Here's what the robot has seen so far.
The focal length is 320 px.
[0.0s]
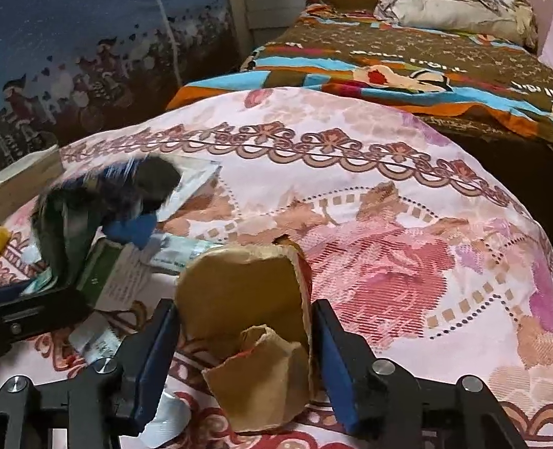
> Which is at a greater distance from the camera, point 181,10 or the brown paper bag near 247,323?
Point 181,10.
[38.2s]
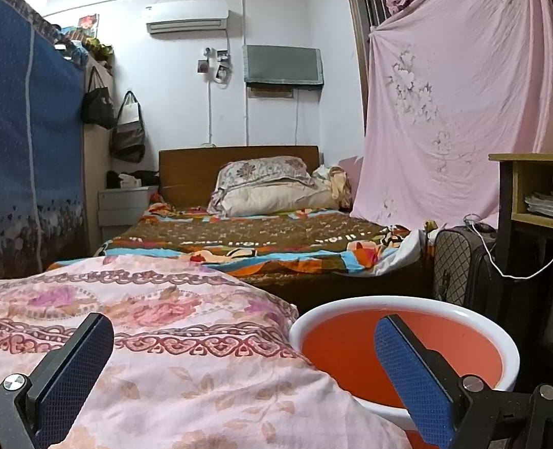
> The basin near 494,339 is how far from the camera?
29.9 cm.
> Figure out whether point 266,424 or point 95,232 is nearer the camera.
Point 266,424.
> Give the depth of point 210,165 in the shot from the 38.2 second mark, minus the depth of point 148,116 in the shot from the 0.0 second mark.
158.4 cm.
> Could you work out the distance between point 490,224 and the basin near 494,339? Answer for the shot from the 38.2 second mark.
67.8 cm.
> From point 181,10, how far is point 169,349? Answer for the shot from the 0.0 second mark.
144.4 cm.
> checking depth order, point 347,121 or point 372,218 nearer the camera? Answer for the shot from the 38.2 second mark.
Point 372,218.
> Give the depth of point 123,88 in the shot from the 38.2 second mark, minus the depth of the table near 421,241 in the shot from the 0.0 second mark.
232.6 cm.
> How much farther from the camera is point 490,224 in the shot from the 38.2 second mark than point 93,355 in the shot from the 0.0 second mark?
70.4 cm.
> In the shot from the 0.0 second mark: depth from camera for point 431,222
15.9 cm.
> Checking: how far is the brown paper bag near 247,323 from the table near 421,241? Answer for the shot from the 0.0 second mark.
9.9 cm.
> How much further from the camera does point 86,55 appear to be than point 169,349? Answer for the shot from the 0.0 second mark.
63.8 cm.
